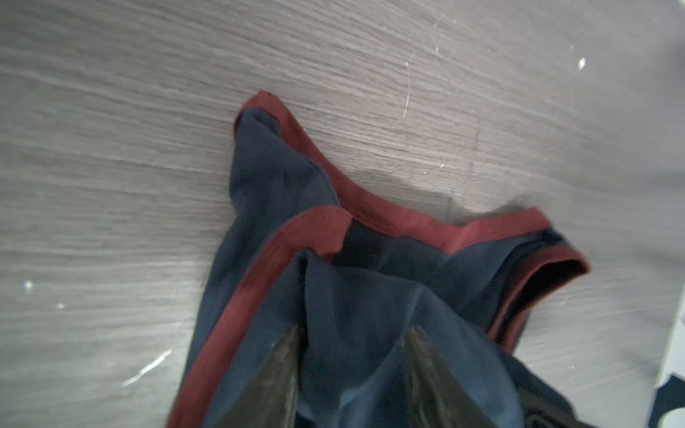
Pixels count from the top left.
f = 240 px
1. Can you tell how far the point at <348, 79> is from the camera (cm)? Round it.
about 13 centimeters
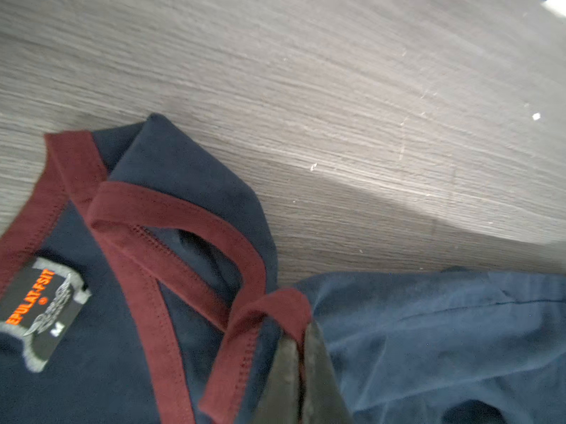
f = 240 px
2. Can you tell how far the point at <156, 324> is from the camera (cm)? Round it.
about 15 centimeters
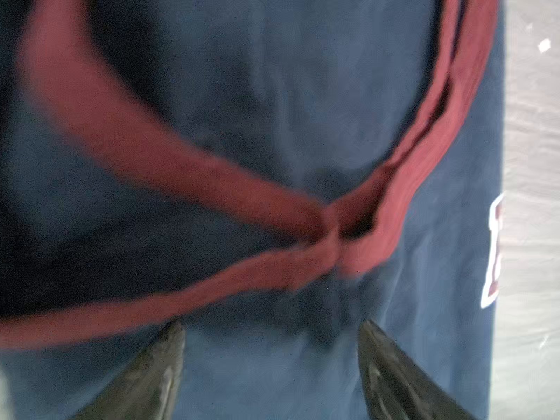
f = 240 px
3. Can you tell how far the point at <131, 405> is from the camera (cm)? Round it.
about 6 centimeters
